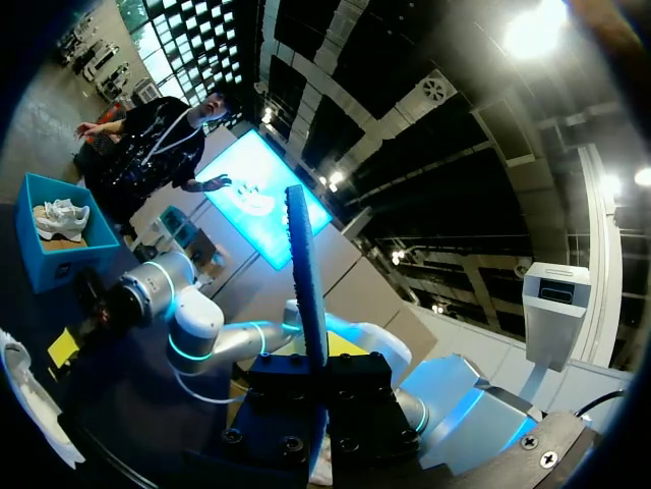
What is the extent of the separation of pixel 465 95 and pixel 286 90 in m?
5.193

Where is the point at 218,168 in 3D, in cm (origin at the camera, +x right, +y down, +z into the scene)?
(-82.5, -63.2, 145.7)

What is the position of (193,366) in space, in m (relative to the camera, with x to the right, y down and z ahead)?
(-0.254, 0.228, 0.320)

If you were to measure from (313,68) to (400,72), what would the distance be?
7.922 feet

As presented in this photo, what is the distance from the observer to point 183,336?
30.0cm

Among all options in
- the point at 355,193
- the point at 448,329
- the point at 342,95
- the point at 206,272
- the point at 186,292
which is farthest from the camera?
the point at 355,193

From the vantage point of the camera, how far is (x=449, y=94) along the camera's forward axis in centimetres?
301.8

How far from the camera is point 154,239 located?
168.8cm

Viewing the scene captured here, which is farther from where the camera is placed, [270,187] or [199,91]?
[199,91]

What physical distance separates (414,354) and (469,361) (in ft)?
7.246

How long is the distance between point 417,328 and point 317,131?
246.88 inches

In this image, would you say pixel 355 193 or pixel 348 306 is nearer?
pixel 348 306

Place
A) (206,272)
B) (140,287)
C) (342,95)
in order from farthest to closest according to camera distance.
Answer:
(342,95)
(206,272)
(140,287)

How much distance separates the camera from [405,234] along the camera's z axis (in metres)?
6.996

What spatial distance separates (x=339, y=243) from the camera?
214.9 centimetres

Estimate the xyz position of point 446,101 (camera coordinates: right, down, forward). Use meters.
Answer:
(2.567, -3.103, 3.169)

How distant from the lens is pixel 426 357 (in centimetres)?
225.8

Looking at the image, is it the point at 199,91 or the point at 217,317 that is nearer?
the point at 217,317

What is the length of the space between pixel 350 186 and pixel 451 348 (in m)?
6.165

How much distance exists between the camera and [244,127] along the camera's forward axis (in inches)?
264.41

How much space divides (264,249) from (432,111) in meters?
4.575

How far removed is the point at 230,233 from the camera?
2.000m

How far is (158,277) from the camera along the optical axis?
0.291m
